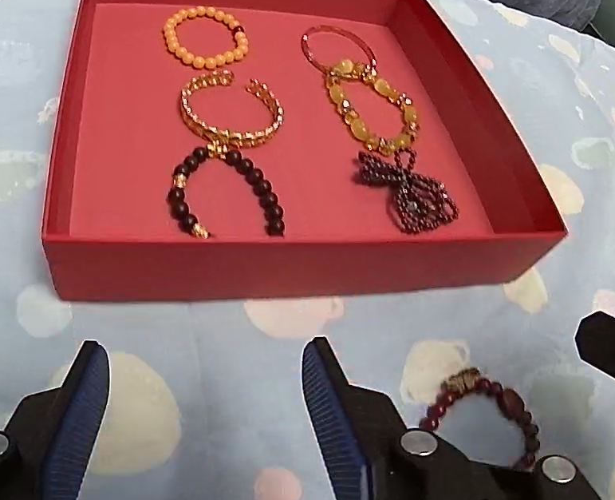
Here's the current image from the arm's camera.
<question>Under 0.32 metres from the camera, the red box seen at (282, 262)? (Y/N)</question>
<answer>Y</answer>
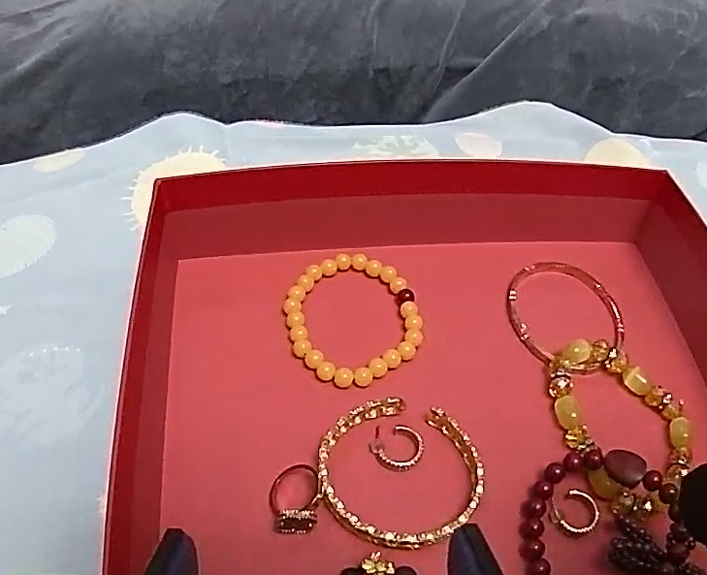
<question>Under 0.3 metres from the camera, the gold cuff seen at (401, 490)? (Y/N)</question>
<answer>Y</answer>
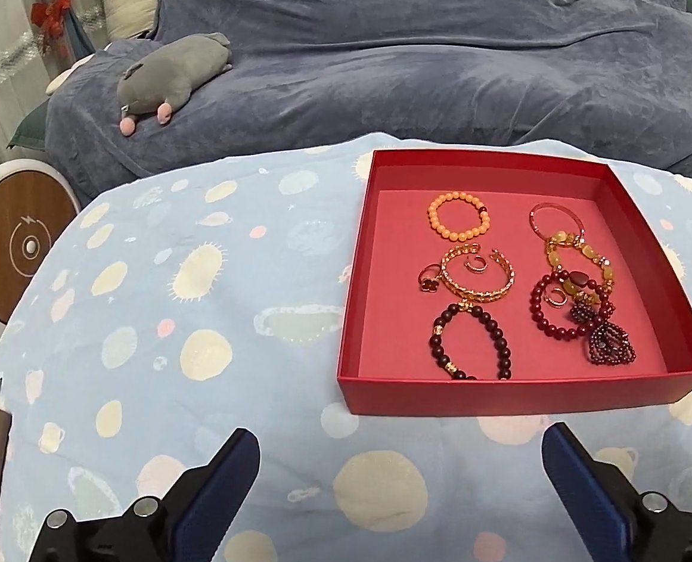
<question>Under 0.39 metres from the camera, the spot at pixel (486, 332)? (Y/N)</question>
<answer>Y</answer>
